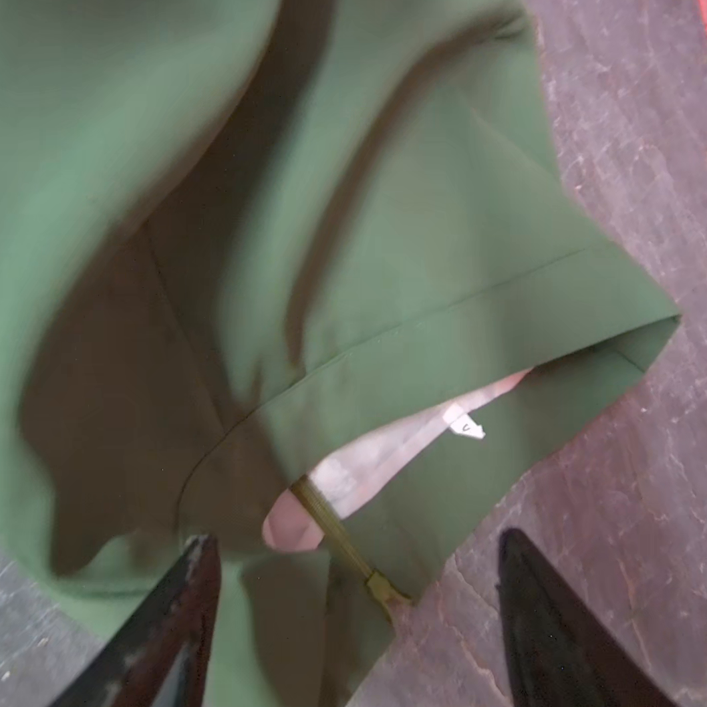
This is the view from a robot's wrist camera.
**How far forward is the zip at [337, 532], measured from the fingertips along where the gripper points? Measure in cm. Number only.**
7.7

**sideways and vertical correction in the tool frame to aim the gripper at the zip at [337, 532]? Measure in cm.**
left by 0.8 / down by 8.9

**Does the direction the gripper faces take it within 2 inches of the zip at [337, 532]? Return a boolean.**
false

